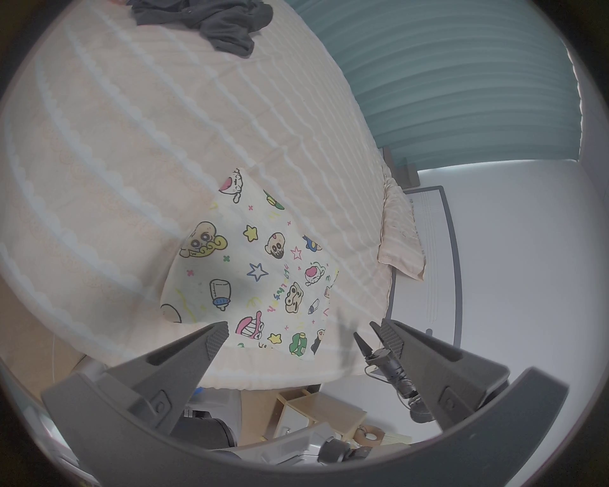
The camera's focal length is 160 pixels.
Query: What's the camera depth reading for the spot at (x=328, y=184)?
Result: ~429 mm
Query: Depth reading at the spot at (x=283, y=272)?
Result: ~242 mm
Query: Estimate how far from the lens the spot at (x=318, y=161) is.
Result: ~400 mm
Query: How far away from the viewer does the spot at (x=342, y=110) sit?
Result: ~605 mm
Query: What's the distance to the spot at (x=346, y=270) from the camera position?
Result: ~479 mm
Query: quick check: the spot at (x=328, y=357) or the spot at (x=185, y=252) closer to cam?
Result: the spot at (x=185, y=252)
